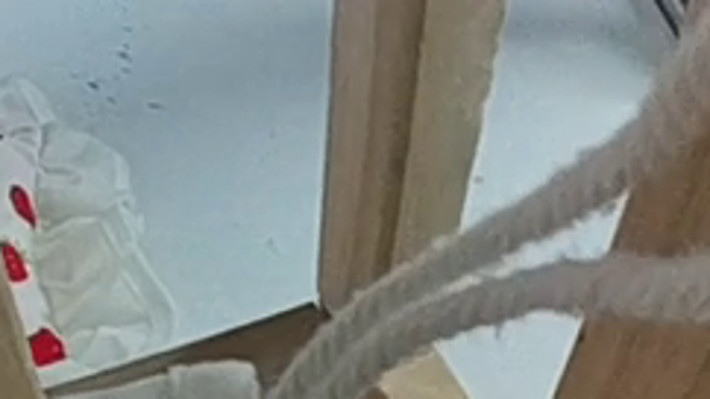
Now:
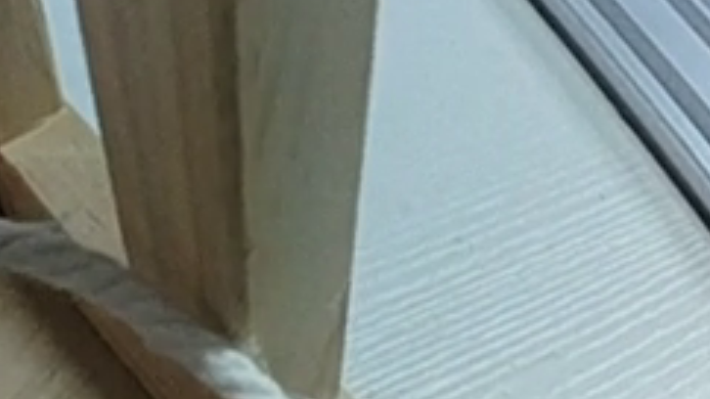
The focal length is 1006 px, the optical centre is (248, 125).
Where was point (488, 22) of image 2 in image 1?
out of view
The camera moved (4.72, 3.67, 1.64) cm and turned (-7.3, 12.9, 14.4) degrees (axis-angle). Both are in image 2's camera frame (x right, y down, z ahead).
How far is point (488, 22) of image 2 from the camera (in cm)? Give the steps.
In image 1: out of view, so can't triangulate
Estimated depth: about 36.6 cm
